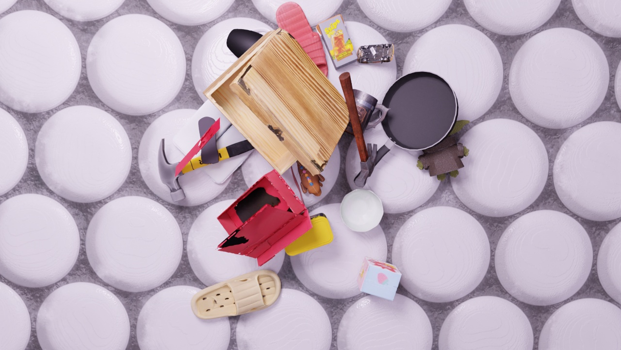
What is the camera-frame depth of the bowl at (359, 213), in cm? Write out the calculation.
Edge pixels: (340, 210), (383, 210)
Actual span across the view ≈ 11.8 cm
Apparent span = 383 - 340 = 43 px
Focal length ≈ 450 px
Distance = focal length × actual span / apparent span = 450 × 11.8 / 43 = 123.5 cm
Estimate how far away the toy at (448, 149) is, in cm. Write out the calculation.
Edge pixels: (419, 168), (469, 122)
Actual span across the view ≈ 18.3 cm
Apparent span = √((469 - 419)² + (168 - 122)²) = 68 px
Distance = focal length × actual span / apparent span = 450 × 18.3 / 68 = 121.1 cm
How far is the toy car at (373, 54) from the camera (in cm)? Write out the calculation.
Edge pixels: (356, 54), (394, 51)
Actual span across the view ≈ 9.9 cm
Apparent span = √((394 - 356)² + (54 - 51)²) = 38 px
Distance = focal length × actual span / apparent span = 450 × 9.9 / 38 = 117.2 cm
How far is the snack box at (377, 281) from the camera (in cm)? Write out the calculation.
Edge pixels: (359, 273), (398, 284)
Actual span across the view ≈ 11.0 cm
Apparent span = √((398 - 359)² + (284 - 273)²) = 41 px
Distance = focal length × actual span / apparent span = 450 × 11.0 / 41 = 120.7 cm
